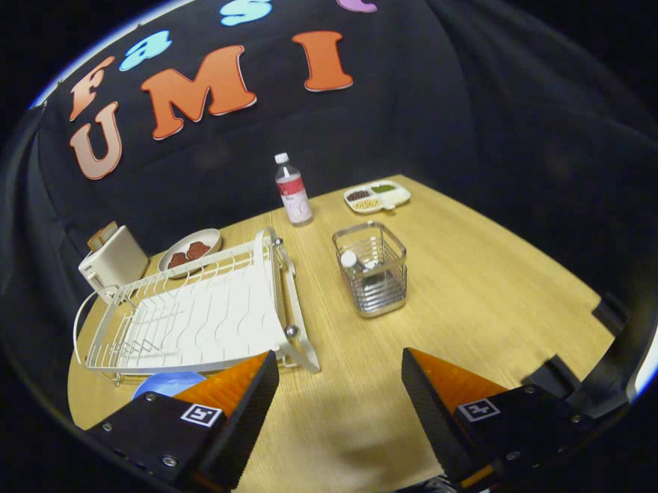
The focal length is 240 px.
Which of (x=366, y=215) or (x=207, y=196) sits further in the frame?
(x=207, y=196)

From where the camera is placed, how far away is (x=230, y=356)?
290 mm

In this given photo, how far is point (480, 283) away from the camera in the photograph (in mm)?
312

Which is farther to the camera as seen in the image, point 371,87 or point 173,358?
point 371,87

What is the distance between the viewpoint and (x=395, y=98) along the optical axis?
643 millimetres

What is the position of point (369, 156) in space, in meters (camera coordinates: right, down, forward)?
(0.132, -0.342, 0.751)

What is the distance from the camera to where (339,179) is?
776 mm

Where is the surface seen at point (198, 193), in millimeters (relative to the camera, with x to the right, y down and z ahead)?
(-416, -199, 687)

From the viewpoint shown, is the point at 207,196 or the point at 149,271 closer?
the point at 149,271

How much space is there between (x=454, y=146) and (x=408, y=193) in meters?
0.407

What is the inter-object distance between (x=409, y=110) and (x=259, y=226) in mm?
648

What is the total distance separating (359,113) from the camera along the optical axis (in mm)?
658

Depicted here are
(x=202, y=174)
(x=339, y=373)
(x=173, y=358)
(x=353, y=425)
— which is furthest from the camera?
(x=202, y=174)

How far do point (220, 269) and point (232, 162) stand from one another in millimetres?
398

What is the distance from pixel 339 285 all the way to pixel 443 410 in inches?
12.67

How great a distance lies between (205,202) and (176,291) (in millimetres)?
383

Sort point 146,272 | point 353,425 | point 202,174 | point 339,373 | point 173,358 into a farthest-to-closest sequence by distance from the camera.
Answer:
point 202,174
point 146,272
point 173,358
point 339,373
point 353,425

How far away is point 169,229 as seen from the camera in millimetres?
723

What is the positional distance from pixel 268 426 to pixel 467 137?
105.9cm

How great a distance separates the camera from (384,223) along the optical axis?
52.4 cm

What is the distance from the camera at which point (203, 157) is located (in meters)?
0.627

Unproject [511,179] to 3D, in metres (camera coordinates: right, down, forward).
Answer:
(0.627, -0.276, 0.647)

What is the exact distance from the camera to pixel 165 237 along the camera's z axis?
735 mm
